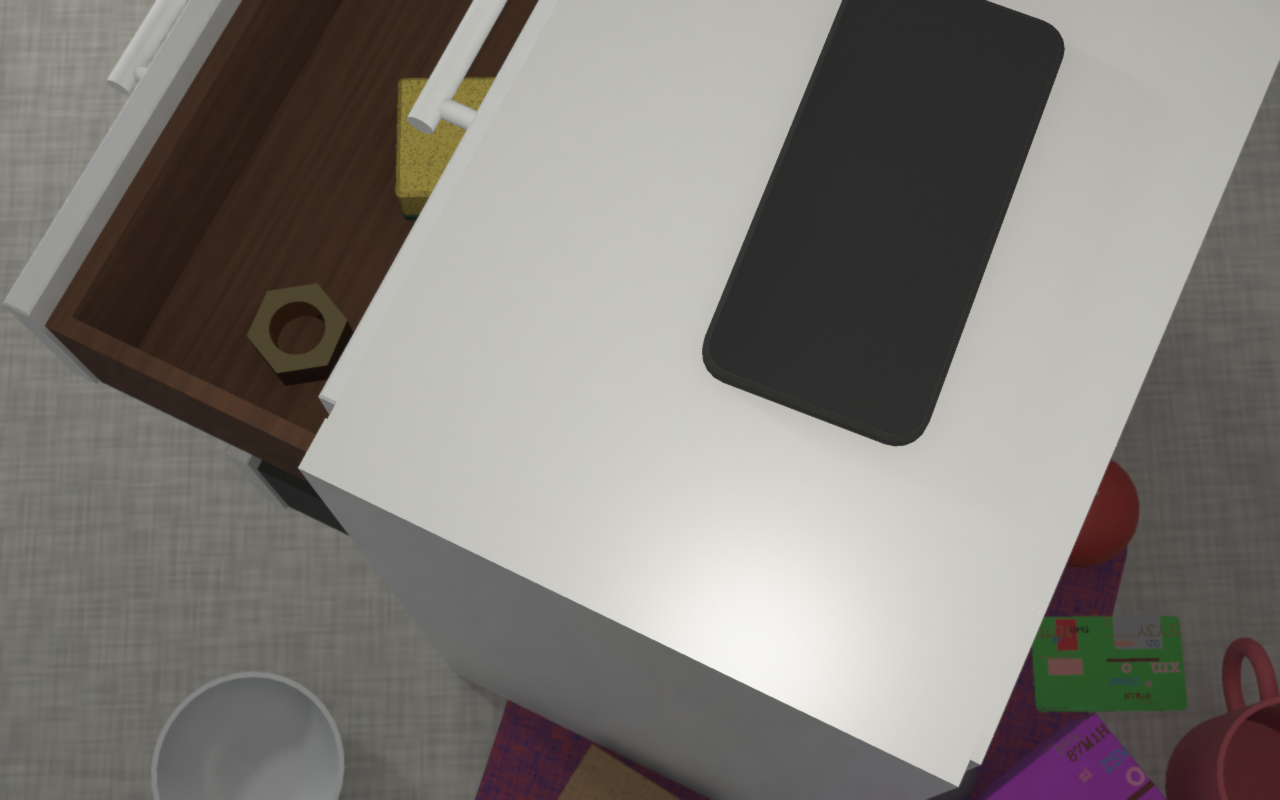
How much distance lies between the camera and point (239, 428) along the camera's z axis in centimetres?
73.7

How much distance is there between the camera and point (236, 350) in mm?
804

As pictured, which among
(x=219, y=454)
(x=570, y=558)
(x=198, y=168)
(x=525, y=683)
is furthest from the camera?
(x=219, y=454)

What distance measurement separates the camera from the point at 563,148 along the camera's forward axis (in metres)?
0.580

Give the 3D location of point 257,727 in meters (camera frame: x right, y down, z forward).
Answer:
(-0.216, 0.185, 1.007)

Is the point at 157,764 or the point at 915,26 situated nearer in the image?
the point at 915,26

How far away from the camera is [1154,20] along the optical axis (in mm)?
593

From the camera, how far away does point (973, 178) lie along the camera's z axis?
568mm

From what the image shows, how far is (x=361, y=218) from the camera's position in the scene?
82.1 centimetres

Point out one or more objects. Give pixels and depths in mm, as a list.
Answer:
- card (1109, 664): 1020 mm
- mug (1246, 746): 1006 mm

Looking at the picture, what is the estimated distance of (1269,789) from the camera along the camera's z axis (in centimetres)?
99.9

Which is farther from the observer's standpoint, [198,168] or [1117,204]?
[198,168]

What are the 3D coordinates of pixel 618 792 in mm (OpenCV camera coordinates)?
(-12, 210, 957)

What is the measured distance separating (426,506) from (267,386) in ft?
0.902

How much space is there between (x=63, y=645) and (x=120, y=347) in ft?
1.188

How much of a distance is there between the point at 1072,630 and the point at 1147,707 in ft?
0.194

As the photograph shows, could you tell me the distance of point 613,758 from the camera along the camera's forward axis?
96.2 cm

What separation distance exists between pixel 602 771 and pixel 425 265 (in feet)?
1.518
